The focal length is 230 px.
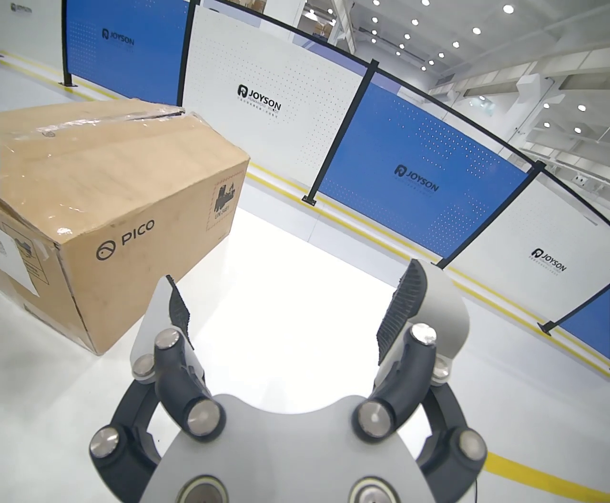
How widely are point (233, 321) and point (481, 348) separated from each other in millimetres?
1960

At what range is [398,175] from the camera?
200.1 centimetres

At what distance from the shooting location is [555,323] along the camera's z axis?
2191 mm

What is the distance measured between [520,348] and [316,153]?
2.39 metres

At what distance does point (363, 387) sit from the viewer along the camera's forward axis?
0.34 metres

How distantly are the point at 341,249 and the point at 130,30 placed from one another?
2.60 m

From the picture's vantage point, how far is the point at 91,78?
206.0cm

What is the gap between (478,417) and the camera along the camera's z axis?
1135mm

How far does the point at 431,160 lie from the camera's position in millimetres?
1865

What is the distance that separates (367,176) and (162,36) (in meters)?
2.12

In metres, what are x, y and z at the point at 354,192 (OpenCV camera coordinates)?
(0.513, -0.533, 2.203)

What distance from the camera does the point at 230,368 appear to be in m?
0.30

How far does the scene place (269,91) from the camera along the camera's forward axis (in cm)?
193.0

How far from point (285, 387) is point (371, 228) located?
2213 millimetres

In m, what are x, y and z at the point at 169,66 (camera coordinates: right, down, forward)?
(-1.158, -1.617, 1.945)

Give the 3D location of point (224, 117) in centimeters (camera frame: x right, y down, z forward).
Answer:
(-72.3, -124.3, 215.5)

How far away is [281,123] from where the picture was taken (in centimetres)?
205.5

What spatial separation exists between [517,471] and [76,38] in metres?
4.41
